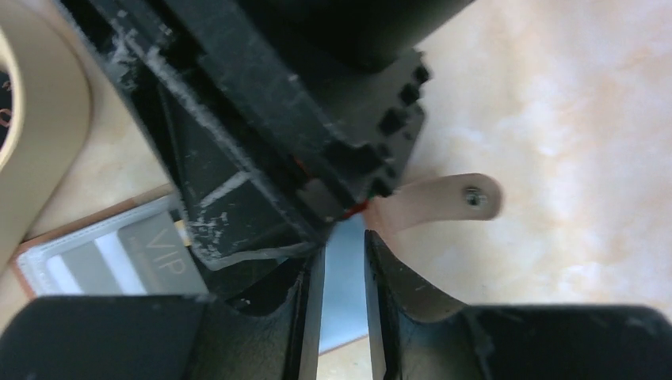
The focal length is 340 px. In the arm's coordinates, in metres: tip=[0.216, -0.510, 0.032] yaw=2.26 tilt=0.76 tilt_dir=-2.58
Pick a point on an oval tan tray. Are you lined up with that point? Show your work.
Oval tan tray: at (50, 87)
Going straight down, the gripper lands at: (337, 227)
Gap right in the picture ≈ -0.103 m
Gap up in the picture ≈ 0.058 m
Picture right, in the arm's axes = (cos(yaw), sin(yaw)) = (cos(2.26), sin(2.26)) = (-0.636, 0.772)
Picture up, in the arm's axes = (-sin(yaw), cos(yaw)) = (-0.772, -0.636)
Move = gap right * picture right + gap up * picture up = -0.103 * (-0.636, 0.772) + 0.058 * (-0.772, -0.636) = (0.021, -0.116) m
Target = tip + move = (0.216, -0.510) + (0.021, -0.116) = (0.237, -0.626) m
Length of the move = sqrt(0.021^2 + (-0.116)^2) = 0.118 m
Lined up (within 0.02 m)? 0.118 >= 0.02, so no
